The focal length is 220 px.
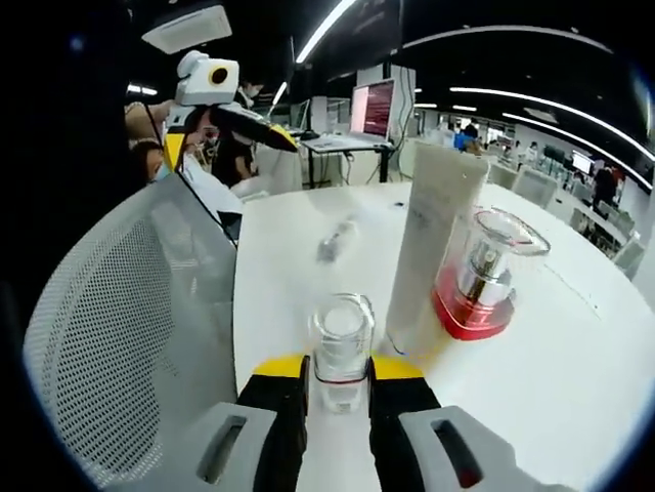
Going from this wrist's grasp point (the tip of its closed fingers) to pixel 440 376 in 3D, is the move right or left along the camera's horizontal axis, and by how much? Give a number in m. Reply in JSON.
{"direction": "right", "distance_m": 0.047}

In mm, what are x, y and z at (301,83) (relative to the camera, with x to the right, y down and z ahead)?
(-325, -1412, 1343)

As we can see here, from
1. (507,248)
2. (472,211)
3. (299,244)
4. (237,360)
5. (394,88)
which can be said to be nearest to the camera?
(507,248)

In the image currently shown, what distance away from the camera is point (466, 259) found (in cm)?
8.3

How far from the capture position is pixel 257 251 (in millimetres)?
354

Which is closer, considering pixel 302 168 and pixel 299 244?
pixel 299 244

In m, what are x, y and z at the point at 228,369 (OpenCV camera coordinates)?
(-0.125, 0.127, 0.193)

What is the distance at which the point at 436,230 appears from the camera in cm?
10.9

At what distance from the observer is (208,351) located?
7.65 inches

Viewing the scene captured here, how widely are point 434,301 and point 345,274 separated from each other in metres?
0.212

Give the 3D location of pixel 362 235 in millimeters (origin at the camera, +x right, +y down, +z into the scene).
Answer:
(41, -37, 397)

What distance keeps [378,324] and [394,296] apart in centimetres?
8.2

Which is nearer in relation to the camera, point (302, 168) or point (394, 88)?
point (394, 88)

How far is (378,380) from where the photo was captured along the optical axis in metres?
0.080

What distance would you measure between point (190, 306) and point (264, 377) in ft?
0.671

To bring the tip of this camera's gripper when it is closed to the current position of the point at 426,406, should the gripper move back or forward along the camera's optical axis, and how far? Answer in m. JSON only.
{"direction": "back", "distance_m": 0.069}

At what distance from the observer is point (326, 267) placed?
319 millimetres

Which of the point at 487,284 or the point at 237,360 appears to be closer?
the point at 487,284

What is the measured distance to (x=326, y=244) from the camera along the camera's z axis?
0.324 metres

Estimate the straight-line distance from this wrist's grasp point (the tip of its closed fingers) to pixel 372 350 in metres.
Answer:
0.090

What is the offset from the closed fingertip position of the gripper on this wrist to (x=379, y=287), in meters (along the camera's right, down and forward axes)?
(0.040, -0.013, 0.155)

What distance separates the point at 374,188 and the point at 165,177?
1.870ft

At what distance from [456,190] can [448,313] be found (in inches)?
2.27

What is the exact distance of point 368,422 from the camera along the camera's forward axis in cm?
14.1

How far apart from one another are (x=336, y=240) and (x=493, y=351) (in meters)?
0.268

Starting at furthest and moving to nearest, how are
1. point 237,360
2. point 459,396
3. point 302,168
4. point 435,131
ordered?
point 435,131 → point 302,168 → point 237,360 → point 459,396

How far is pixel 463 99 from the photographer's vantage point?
12.449 feet
